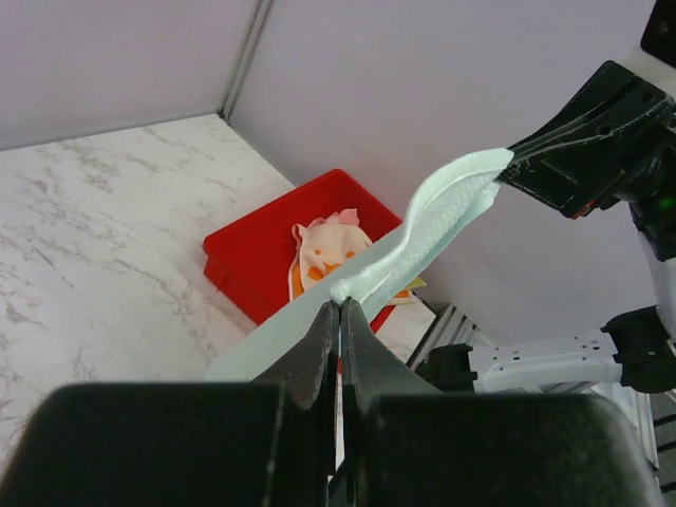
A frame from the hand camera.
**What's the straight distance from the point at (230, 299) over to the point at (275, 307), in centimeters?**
9.4 cm

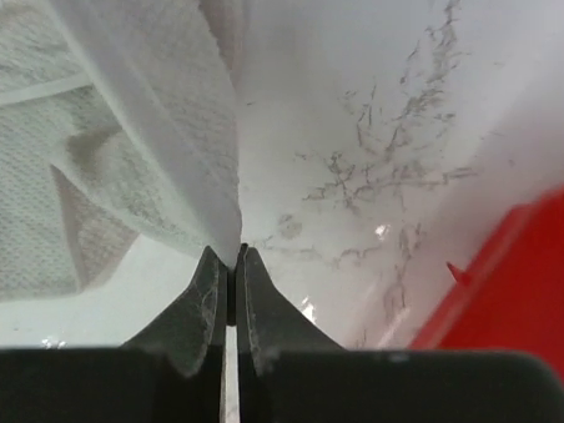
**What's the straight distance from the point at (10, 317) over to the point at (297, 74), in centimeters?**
23.0 cm

